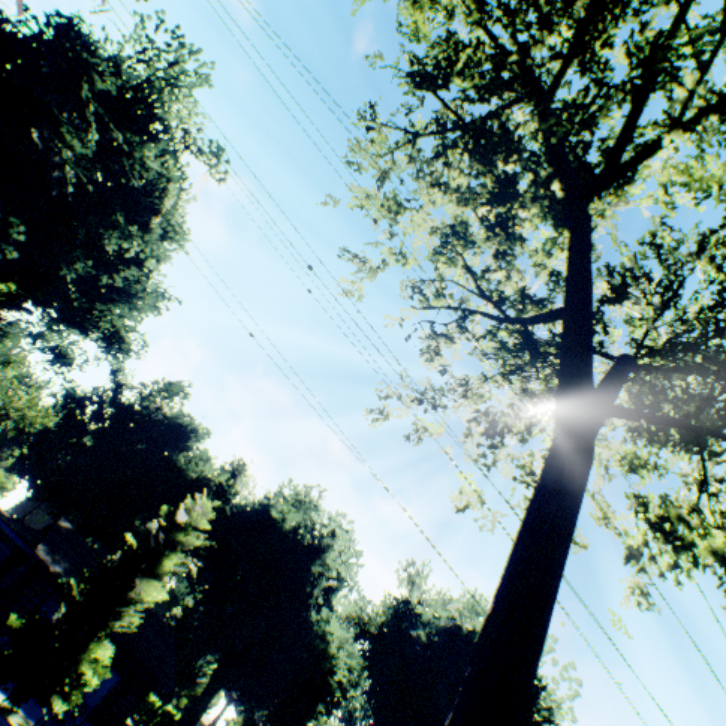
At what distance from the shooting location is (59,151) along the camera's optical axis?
30318mm

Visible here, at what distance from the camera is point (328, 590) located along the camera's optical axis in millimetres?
46992

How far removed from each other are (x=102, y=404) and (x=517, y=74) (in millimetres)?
57515

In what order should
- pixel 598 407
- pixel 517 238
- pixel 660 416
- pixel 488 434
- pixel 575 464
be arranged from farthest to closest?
pixel 517 238
pixel 488 434
pixel 660 416
pixel 598 407
pixel 575 464

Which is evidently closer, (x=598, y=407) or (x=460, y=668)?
(x=598, y=407)

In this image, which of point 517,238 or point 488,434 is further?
point 517,238

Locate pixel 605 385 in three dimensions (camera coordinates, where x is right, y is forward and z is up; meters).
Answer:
(3.87, 7.59, -0.35)

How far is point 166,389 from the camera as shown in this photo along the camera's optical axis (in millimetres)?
55537

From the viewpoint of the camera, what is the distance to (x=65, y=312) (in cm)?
4430

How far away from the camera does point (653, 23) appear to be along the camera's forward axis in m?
7.70

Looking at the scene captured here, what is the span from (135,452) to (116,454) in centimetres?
182

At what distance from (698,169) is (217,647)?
5197cm

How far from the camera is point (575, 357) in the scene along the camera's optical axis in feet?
21.9

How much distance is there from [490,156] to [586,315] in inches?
227

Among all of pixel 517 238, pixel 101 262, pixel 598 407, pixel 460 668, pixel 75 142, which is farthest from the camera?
pixel 460 668

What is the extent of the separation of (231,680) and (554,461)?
51867 mm

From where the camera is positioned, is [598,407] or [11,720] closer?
[598,407]

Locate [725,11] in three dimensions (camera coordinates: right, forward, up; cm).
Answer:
(530, 677, 515)

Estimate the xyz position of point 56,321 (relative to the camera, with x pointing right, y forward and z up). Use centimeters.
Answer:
(-3051, 4798, 422)

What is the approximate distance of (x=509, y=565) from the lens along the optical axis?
498 centimetres

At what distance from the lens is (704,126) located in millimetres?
7307

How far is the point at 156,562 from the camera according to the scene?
62.8 feet

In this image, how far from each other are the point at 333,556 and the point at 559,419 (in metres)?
39.7
